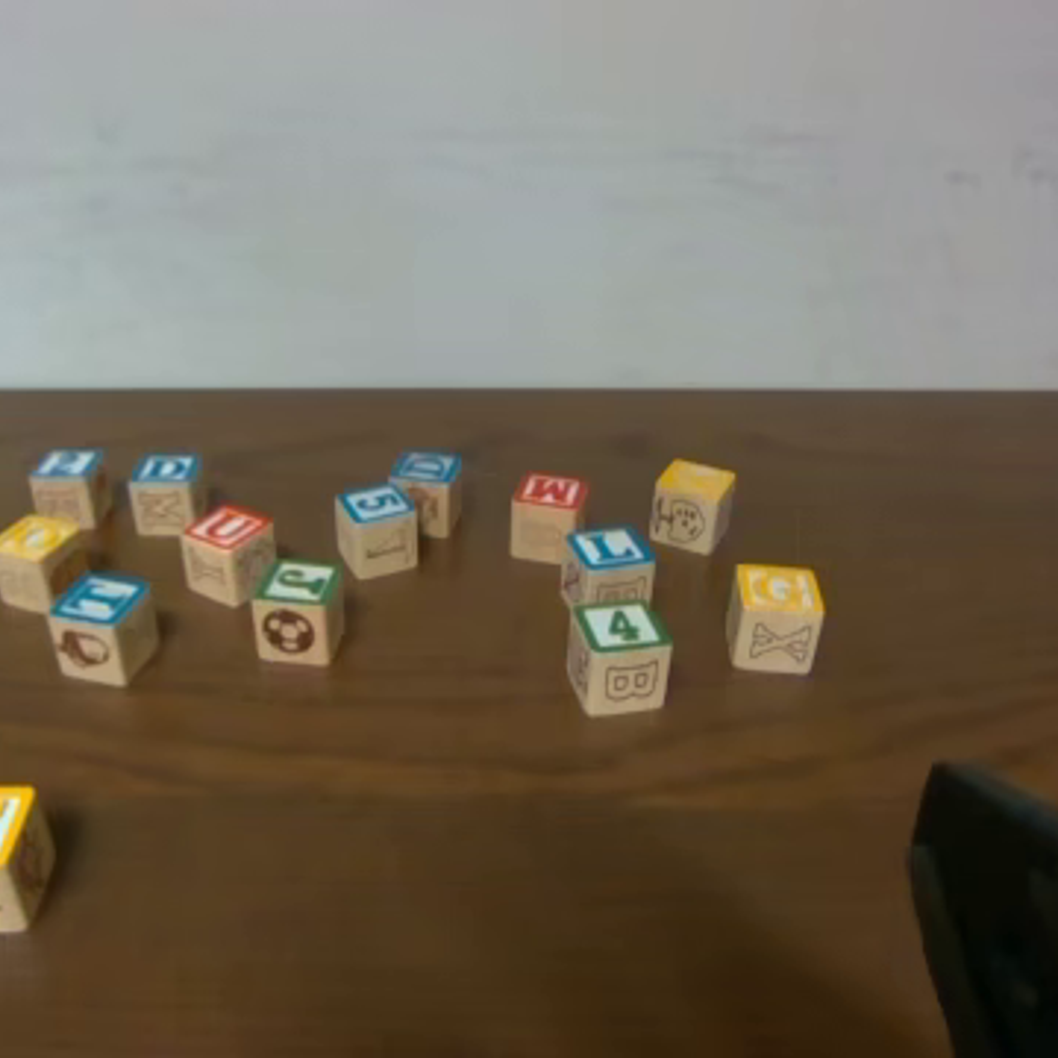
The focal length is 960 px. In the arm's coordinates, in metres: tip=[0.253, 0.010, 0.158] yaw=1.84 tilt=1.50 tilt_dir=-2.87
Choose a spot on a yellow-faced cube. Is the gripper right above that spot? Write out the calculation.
Yellow-faced cube: pixel (39, 559)
Going straight down, the gripper lands: below the picture
Gap right in the picture ≈ -0.158 m
Gap up in the picture ≈ 0.279 m
Picture right, in the arm's axes = (cos(yaw), sin(yaw)) = (cos(1.84), sin(1.84)) = (-0.266, 0.964)
Picture up, in the arm's axes = (-sin(yaw), cos(yaw)) = (-0.964, -0.266)
Move = gap right × picture right + gap up × picture up = -0.158 × (-0.266, 0.964) + 0.279 × (-0.964, -0.266) = (-0.227, -0.227) m
Target = tip + move = (0.253, 0.010) + (-0.227, -0.227) = (0.026, -0.217) m
Length of the move = √((-0.227)² + (-0.227)²) = 0.321 m
Lined up (within 0.02 m)? 0.321 ≥ 0.02, so no
